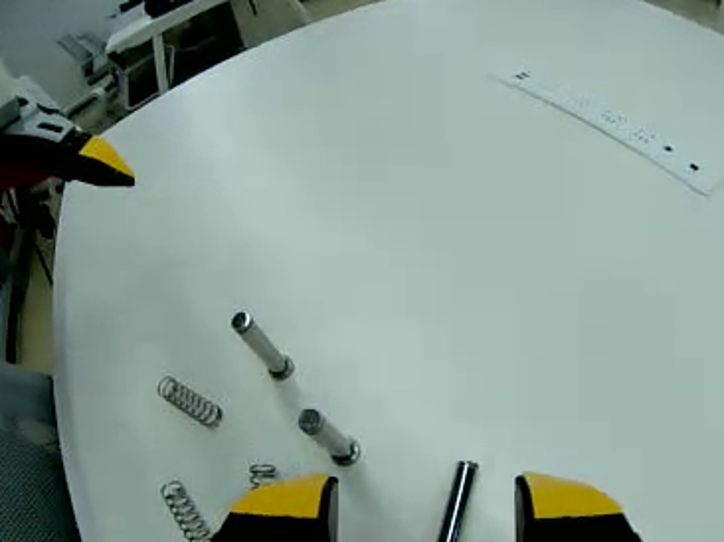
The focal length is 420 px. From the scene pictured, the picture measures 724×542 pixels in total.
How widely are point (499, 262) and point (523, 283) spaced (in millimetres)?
24

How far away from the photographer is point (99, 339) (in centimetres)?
32.0

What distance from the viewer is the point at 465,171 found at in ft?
1.13

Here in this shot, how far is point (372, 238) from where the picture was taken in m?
0.32

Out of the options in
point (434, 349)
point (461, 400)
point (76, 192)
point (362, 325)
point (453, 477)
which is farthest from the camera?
point (76, 192)

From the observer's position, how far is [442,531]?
6.83 inches

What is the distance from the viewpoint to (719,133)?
320mm

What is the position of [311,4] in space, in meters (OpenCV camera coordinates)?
(-0.621, -2.727, 3.658)

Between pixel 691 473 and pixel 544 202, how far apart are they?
0.23m

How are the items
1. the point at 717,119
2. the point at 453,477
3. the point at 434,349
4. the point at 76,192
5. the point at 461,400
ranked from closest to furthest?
the point at 453,477 < the point at 461,400 < the point at 434,349 < the point at 717,119 < the point at 76,192

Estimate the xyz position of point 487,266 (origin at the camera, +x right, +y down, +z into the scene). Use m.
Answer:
(0.086, -0.004, 0.278)

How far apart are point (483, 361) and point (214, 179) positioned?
33.7 centimetres

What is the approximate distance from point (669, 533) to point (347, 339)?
0.23 m

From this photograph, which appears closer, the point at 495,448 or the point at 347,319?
the point at 495,448

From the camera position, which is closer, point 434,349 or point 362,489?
point 362,489

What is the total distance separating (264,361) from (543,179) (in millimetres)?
260

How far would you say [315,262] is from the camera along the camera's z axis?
314 mm

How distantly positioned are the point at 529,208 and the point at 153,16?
2.20m

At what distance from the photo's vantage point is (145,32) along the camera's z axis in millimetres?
1559

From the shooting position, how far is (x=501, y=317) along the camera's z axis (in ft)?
0.82

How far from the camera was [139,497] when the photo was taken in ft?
0.73

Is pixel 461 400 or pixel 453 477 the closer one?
pixel 453 477

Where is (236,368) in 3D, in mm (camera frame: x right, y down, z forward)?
(-87, 65, 270)
